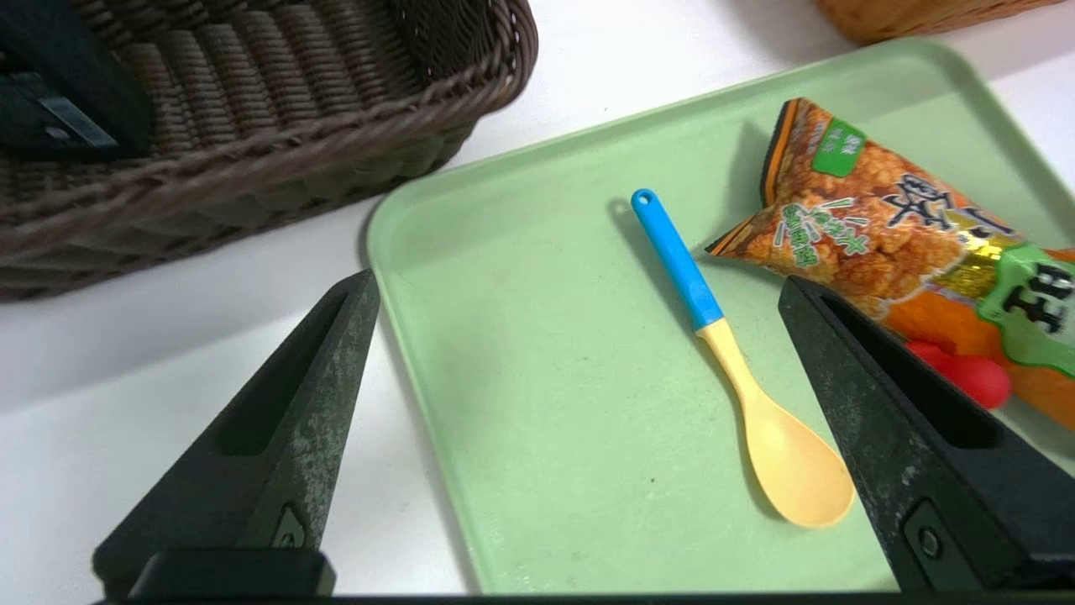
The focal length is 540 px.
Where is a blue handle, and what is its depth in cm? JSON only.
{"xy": [681, 267], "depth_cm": 26.8}
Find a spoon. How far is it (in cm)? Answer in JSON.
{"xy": [804, 477], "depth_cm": 25.0}
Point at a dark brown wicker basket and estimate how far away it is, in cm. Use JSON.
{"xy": [322, 95], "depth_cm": 29.8}
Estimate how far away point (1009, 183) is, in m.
0.319
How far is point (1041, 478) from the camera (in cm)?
6.9
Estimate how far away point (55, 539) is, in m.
0.229
